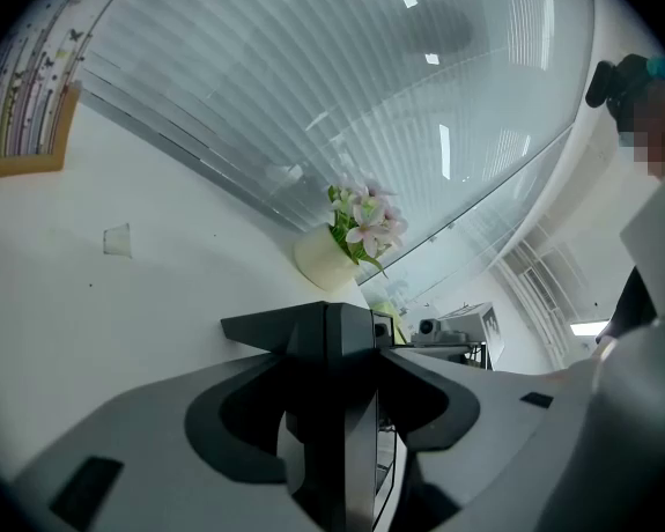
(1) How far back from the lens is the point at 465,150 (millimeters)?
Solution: 351 mm
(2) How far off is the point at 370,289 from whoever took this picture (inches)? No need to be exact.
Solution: 32 in
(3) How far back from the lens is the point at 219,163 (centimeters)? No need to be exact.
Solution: 22 cm
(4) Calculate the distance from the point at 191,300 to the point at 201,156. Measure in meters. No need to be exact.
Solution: 0.23 m
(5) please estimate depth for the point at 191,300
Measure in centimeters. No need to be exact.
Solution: 12 cm
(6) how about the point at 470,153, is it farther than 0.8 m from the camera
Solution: nope
